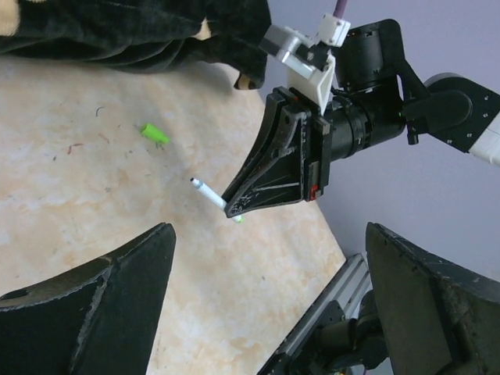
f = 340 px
> For the small green pen cap at (151, 132) to come early in a sideways sweep across the picture, which side should the sweep start on, left or right?
left
> To slide the small green pen cap at (151, 132) toward the centre of the photo, which side of it should you push on, right or left?
left
